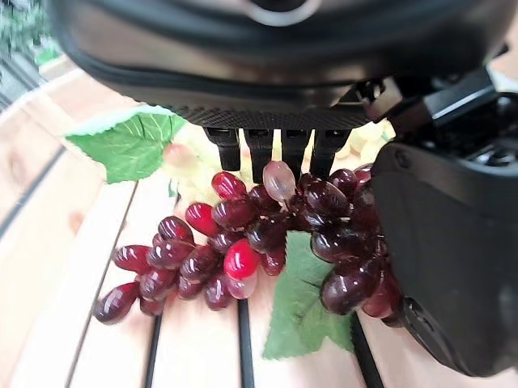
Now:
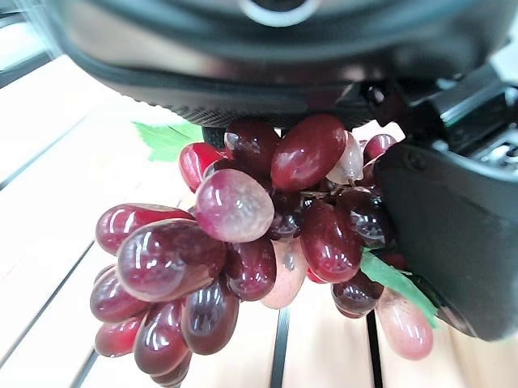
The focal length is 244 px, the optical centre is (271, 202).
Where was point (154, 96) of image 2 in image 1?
on the gripper
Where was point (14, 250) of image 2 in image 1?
out of view
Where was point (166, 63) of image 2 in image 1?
on the gripper
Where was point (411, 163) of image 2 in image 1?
on the gripper
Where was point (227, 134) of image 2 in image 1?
moved
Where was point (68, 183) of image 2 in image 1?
[32, 247]
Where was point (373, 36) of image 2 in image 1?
on the gripper
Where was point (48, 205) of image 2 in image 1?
[15, 281]
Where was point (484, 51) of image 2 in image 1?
on the gripper
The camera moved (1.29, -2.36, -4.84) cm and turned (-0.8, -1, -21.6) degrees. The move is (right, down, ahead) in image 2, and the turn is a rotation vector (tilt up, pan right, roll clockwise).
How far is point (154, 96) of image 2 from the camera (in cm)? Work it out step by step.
Match in image 1: it moves with the camera, so can't triangulate
Estimated depth ≈ 5.8 cm
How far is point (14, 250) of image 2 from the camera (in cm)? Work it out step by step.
Match in image 1: out of view, so can't triangulate
Estimated depth ≈ 22.0 cm
